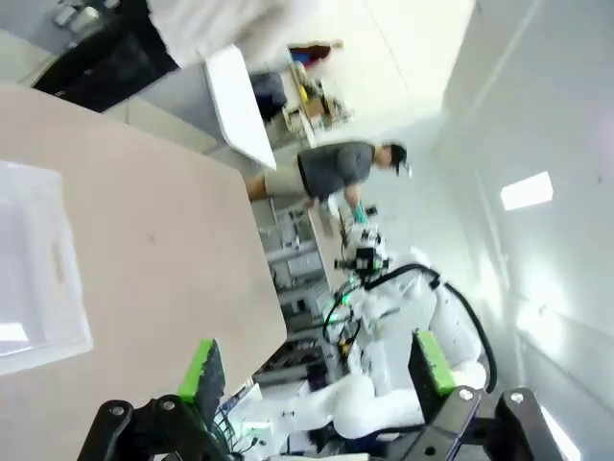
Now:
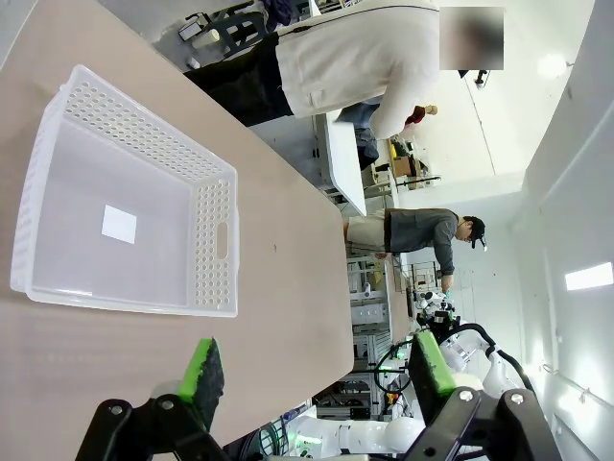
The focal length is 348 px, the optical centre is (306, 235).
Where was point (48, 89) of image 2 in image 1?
out of view
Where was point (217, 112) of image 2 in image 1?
[47, 105]
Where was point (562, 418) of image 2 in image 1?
[525, 336]
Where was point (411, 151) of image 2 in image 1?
[321, 90]
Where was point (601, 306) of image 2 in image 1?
[543, 219]
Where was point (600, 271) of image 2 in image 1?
[536, 184]
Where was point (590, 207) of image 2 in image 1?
[516, 122]
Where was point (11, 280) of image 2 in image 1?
out of view
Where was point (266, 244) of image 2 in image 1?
[136, 239]
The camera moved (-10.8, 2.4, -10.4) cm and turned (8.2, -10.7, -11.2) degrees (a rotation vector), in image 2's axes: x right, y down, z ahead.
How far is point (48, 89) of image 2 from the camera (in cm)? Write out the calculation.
Match in image 1: out of view, so can't triangulate
Depth: about 27.5 cm
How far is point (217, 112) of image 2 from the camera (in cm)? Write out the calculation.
Match in image 1: (47, 105)
Lens distortion: too large to triangulate
Depth: about 58.9 cm
